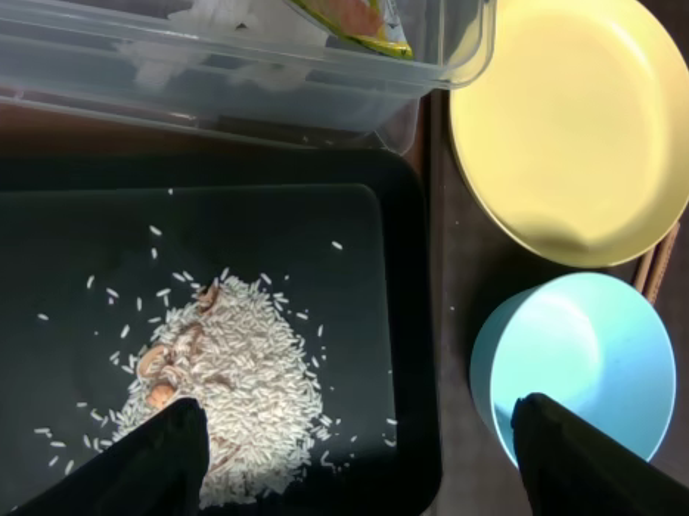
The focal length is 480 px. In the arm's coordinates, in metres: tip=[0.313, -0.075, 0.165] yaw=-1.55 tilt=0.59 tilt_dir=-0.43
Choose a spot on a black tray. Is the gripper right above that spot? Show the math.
Black tray: pixel (3, 229)
Going straight down, the gripper lands at: (264, 335)
Offset right in the image ≈ -0.125 m
Offset up in the image ≈ 0.053 m
Image right, in the arm's axes = (cos(yaw), sin(yaw)) = (cos(-1.55), sin(-1.55)) = (0.021, -1.000)
Image up, in the arm's axes = (-sin(yaw), cos(yaw)) = (1.000, 0.021)
Move = offset right × image right + offset up × image up = -0.125 × (0.021, -1.000) + 0.053 × (1.000, 0.021) = (0.050, 0.126) m
Target = tip + move = (0.313, -0.075) + (0.050, 0.126) = (0.363, 0.051) m
Length of the move = √(0.050² + 0.126²) = 0.136 m
Lined up (within 0.02 m)? 0.136 ≥ 0.02, so no
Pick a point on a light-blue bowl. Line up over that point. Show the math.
Light-blue bowl: pixel (574, 344)
Going straight down, the gripper lands at: (264, 335)
Offset right in the image ≈ 0.187 m
Offset up in the image ≈ -0.008 m
Image right, in the arm's axes = (cos(yaw), sin(yaw)) = (cos(-1.55), sin(-1.55)) = (0.021, -1.000)
Image up, in the arm's axes = (-sin(yaw), cos(yaw)) = (1.000, 0.021)
Move = offset right × image right + offset up × image up = 0.187 × (0.021, -1.000) + (-0.008) × (1.000, 0.021) = (-0.004, -0.187) m
Target = tip + move = (0.313, -0.075) + (-0.004, -0.187) = (0.309, -0.262) m
Length of the move = √((-0.004)² + (-0.187)²) = 0.187 m
Lined up to begin with (within 0.02 m)? 0.187 ≥ 0.02, so no
